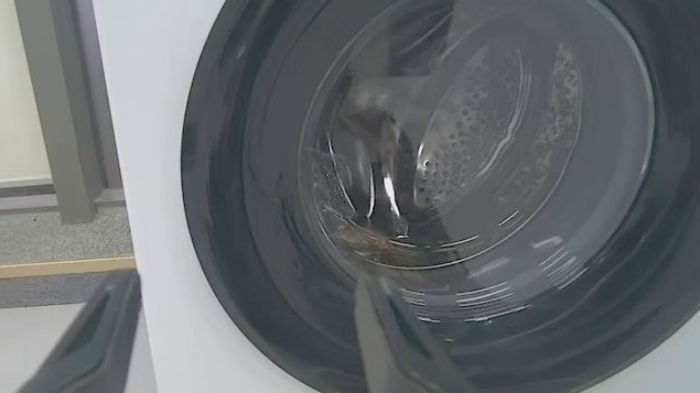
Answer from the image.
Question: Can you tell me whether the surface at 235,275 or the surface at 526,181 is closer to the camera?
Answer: The surface at 235,275

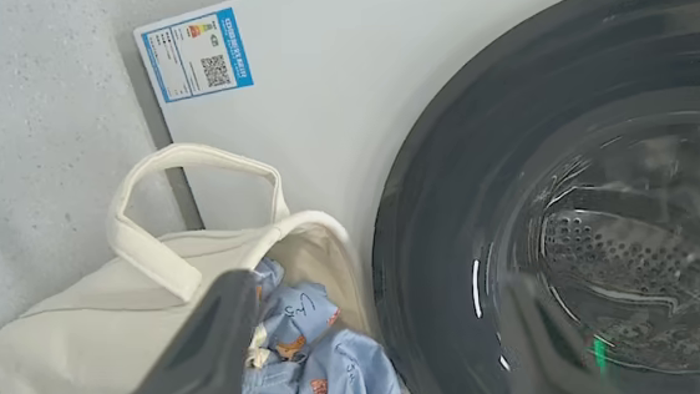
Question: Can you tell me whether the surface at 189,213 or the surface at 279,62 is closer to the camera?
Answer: The surface at 279,62

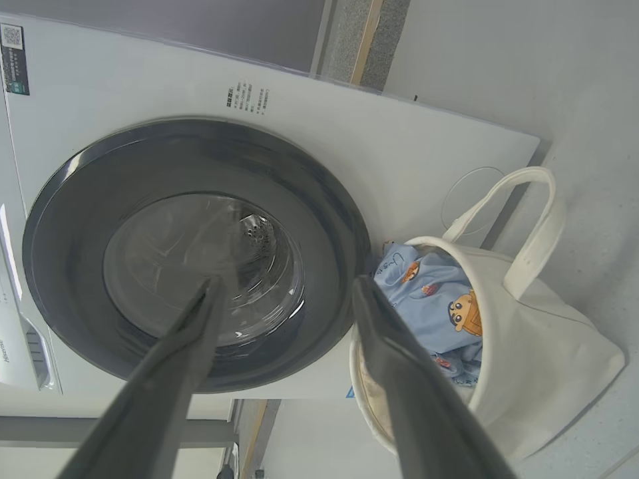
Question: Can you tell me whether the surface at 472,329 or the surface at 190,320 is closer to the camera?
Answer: The surface at 190,320

